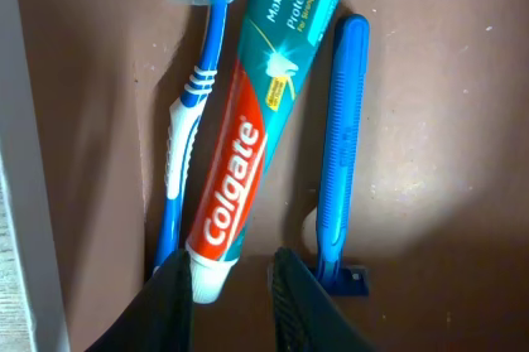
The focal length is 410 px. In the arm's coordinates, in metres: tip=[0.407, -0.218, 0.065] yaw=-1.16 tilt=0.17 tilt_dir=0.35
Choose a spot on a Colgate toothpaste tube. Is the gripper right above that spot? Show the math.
Colgate toothpaste tube: pixel (265, 87)
Spot straight below the gripper: (232, 178)
Offset right in the image ≈ 0.011 m
Offset up in the image ≈ 0.033 m
Image right, in the arm's axes = (cos(yaw), sin(yaw)) = (cos(-1.16), sin(-1.16)) = (0.399, -0.917)
Image up, in the arm's axes = (-sin(yaw), cos(yaw)) = (0.917, 0.399)
Move = offset right * image right + offset up * image up = 0.011 * (0.399, -0.917) + 0.033 * (0.917, 0.399) = (0.035, 0.003) m
New position = tip + move = (0.407, -0.218) + (0.035, 0.003) = (0.442, -0.215) m
Length of the move = sqrt(0.035^2 + 0.003^2) = 0.035 m
Lined up (within 0.02 m)? 0.035 >= 0.02, so no
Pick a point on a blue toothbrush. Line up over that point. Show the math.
Blue toothbrush: pixel (191, 114)
Spot straight below the gripper: (232, 178)
Offset right in the image ≈ -0.015 m
Offset up in the image ≈ 0.022 m
Image right, in the arm's axes = (cos(yaw), sin(yaw)) = (cos(-1.16), sin(-1.16)) = (0.399, -0.917)
Image up, in the arm's axes = (-sin(yaw), cos(yaw)) = (0.917, 0.399)
Move = offset right * image right + offset up * image up = -0.015 * (0.399, -0.917) + 0.022 * (0.917, 0.399) = (0.014, 0.023) m
New position = tip + move = (0.407, -0.218) + (0.014, 0.023) = (0.421, -0.195) m
Length of the move = sqrt(0.014^2 + 0.023^2) = 0.027 m
Lined up before the move (within 0.02 m)? 0.027 >= 0.02, so no
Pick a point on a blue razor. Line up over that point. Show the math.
Blue razor: pixel (344, 138)
Spot straight below the gripper: (232, 178)
Offset right in the image ≈ 0.040 m
Offset up in the image ≈ 0.014 m
Image right, in the arm's axes = (cos(yaw), sin(yaw)) = (cos(-1.16), sin(-1.16)) = (0.399, -0.917)
Image up, in the arm's axes = (-sin(yaw), cos(yaw)) = (0.917, 0.399)
Move = offset right * image right + offset up * image up = 0.040 * (0.399, -0.917) + 0.014 * (0.917, 0.399) = (0.029, -0.031) m
New position = tip + move = (0.407, -0.218) + (0.029, -0.031) = (0.436, -0.249) m
Length of the move = sqrt(0.029^2 + (-0.031)^2) = 0.042 m
Lined up before the move (within 0.02 m)? 0.042 >= 0.02, so no
